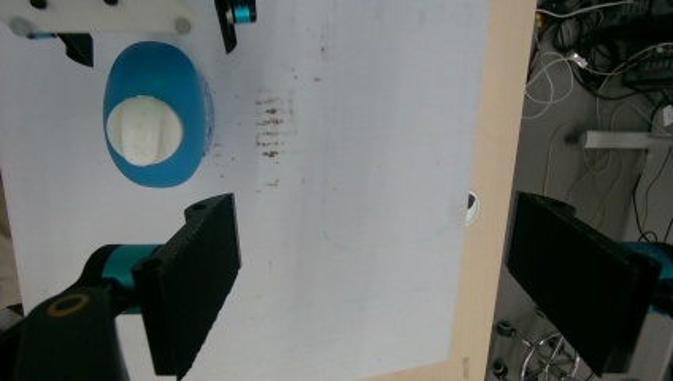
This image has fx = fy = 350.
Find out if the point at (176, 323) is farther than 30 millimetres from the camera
yep
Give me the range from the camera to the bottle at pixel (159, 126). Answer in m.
About 0.165 metres from the camera.
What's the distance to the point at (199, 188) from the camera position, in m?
That's 0.361 metres.
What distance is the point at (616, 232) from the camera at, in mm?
I'd say 1624 millimetres.
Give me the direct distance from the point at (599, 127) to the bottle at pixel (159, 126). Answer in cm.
About 176.3 centimetres.
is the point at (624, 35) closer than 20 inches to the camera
nope
